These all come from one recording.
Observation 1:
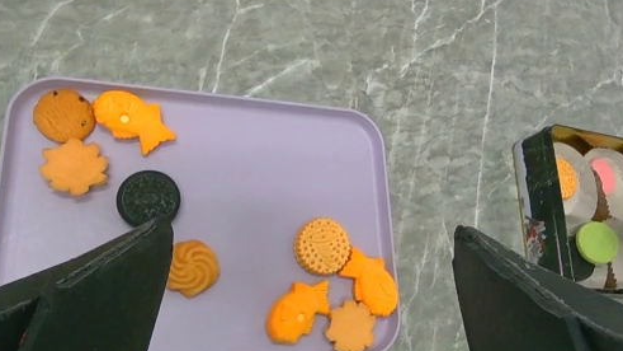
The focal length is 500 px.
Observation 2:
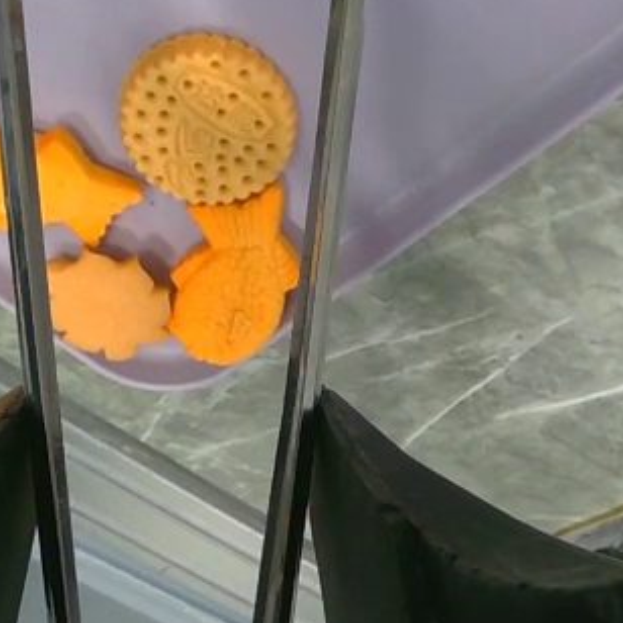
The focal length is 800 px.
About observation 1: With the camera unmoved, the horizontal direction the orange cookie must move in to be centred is right.
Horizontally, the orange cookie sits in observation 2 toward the left.
